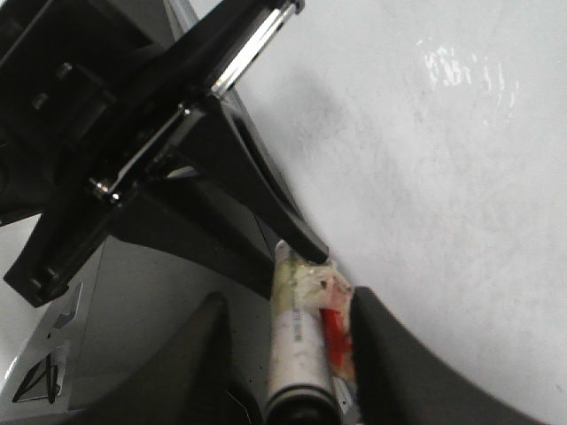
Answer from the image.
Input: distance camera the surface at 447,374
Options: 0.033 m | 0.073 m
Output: 0.073 m
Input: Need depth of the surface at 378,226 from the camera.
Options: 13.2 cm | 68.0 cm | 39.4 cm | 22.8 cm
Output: 22.8 cm
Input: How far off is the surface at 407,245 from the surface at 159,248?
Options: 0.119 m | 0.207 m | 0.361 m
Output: 0.119 m
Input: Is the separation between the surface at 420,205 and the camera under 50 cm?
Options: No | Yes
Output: Yes
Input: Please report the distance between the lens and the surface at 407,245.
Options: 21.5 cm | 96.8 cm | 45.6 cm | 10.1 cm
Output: 21.5 cm
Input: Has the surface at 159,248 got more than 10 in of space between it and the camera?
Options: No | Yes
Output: No
